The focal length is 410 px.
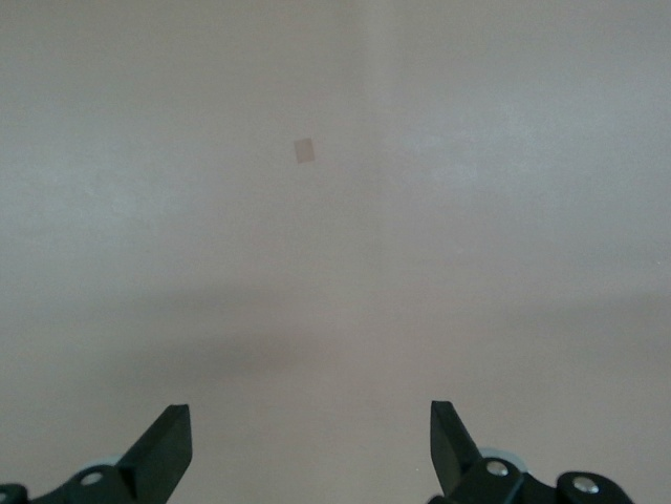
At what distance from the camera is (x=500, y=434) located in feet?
1.86

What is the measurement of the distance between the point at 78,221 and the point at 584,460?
2.547ft

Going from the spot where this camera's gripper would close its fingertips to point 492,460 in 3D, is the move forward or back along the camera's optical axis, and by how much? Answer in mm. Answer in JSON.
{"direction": "back", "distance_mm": 56}

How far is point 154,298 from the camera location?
0.56m

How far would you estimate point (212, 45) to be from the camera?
518 mm

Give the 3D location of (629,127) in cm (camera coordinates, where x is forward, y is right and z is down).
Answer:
(52.1, 37.7, -16.7)

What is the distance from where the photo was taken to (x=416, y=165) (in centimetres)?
53.1

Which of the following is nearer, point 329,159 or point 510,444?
point 329,159

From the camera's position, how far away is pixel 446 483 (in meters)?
0.12

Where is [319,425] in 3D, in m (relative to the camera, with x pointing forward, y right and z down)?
(0.571, -0.027, 0.238)

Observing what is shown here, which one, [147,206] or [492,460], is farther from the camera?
[147,206]

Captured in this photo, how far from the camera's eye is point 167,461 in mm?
130

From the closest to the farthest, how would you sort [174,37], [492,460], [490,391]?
[492,460] → [174,37] → [490,391]

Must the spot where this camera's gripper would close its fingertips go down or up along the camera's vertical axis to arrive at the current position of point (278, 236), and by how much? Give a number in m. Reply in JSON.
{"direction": "up", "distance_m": 0.089}

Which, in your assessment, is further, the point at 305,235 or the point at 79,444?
the point at 79,444

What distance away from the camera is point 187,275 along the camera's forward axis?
551 mm

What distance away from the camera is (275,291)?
1.809ft

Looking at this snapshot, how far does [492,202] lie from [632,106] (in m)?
0.21

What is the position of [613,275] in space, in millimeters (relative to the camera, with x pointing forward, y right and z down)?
(542, 370, 26)

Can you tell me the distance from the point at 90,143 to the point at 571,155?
2.076 feet

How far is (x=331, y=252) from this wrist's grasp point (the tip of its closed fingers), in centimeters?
38.6

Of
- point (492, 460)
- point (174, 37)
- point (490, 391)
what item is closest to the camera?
point (492, 460)

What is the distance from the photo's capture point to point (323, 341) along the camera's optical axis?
0.56 meters

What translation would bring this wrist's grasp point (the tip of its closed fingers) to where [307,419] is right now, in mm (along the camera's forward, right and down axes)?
(406, -33, 167)

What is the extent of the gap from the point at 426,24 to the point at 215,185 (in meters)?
0.34

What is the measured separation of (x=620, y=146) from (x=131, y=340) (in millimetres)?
705

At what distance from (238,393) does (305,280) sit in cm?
18.6
